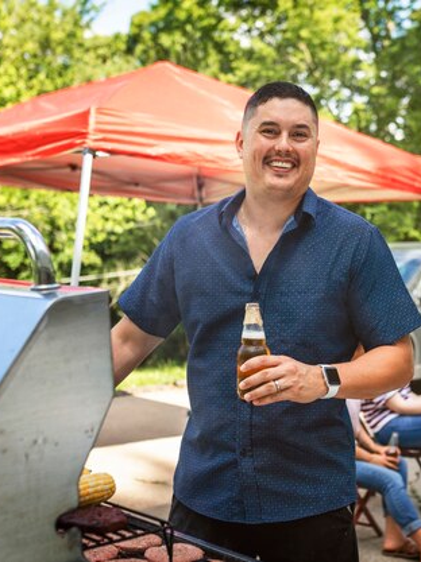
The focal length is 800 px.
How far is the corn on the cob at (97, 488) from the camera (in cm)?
149.2
